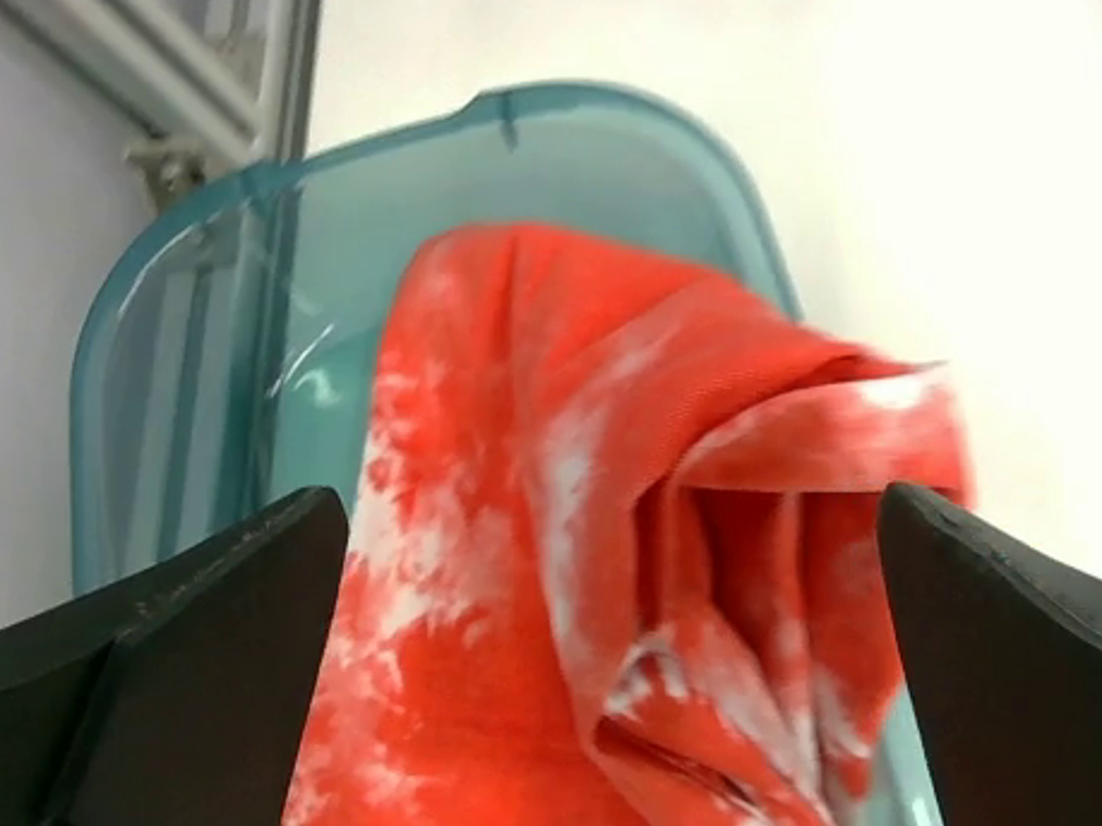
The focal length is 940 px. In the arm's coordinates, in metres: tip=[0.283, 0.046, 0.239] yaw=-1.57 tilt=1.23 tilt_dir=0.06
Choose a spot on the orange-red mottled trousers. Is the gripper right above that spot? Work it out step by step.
Orange-red mottled trousers: at (611, 603)
Spot straight below the gripper: (660, 582)
Error right in the image ≈ -0.011 m
Error up in the image ≈ -0.005 m
Image right, in the arm's axes = (cos(yaw), sin(yaw)) = (cos(-1.57), sin(-1.57)) = (0.001, -1.000)
Image up, in the arm's axes = (-sin(yaw), cos(yaw)) = (1.000, 0.001)
Move = error right × image right + error up × image up = -0.011 × (0.001, -1.000) + (-0.005) × (1.000, 0.001) = (-0.005, 0.011) m
Goal = tip + move = (0.283, 0.046) + (-0.005, 0.011) = (0.278, 0.057) m
Length of the move = √((-0.005)² + 0.011²) = 0.012 m
Lined up (within 0.02 m)? 0.012 < 0.02, so yes
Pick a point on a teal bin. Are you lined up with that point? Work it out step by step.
Teal bin: at (517, 116)
Spot straight below the gripper: (660, 582)
Error right in the image ≈ -0.056 m
Error up in the image ≈ 0.178 m
Image right, in the arm's axes = (cos(yaw), sin(yaw)) = (cos(-1.57), sin(-1.57)) = (0.001, -1.000)
Image up, in the arm's axes = (-sin(yaw), cos(yaw)) = (1.000, 0.001)
Move = error right × image right + error up × image up = -0.056 × (0.001, -1.000) + 0.178 × (1.000, 0.001) = (0.178, 0.056) m
Goal = tip + move = (0.283, 0.046) + (0.178, 0.056) = (0.461, 0.102) m
Length of the move = √(0.178² + 0.056²) = 0.187 m
Lined up (within 0.02 m)? 0.187 ≥ 0.02, so no
